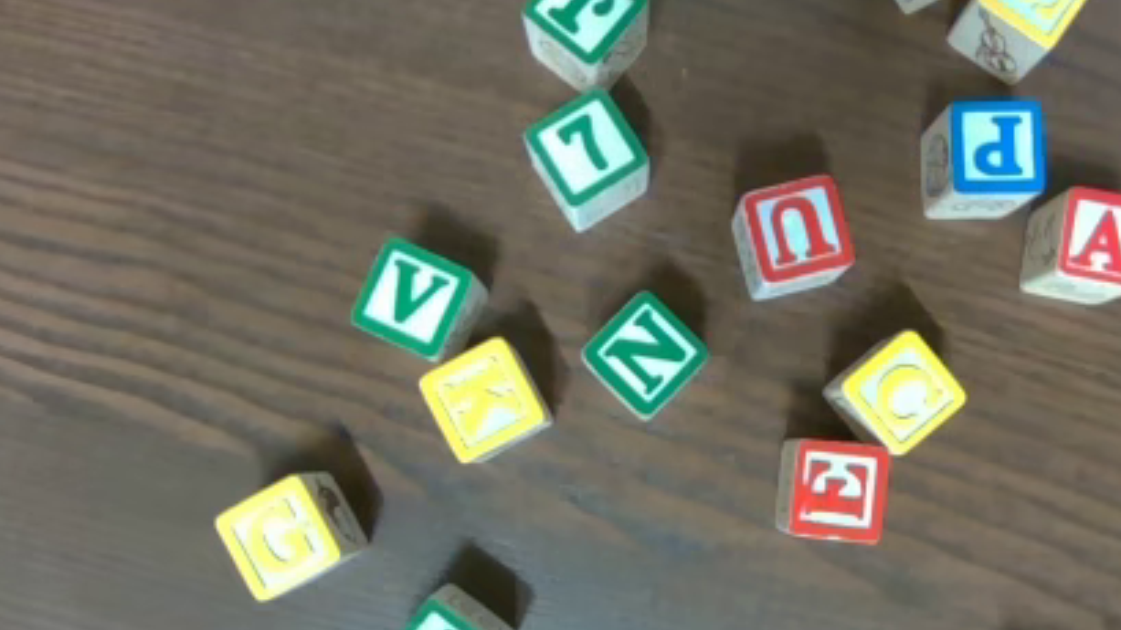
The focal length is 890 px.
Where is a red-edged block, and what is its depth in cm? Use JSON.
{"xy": [790, 223], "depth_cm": 28.0}
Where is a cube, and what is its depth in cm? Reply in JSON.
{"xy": [582, 143], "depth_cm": 27.9}
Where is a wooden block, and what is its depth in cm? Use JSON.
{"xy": [291, 530], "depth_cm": 27.3}
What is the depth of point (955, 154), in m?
0.282
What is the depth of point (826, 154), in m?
0.311
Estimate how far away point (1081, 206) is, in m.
0.282
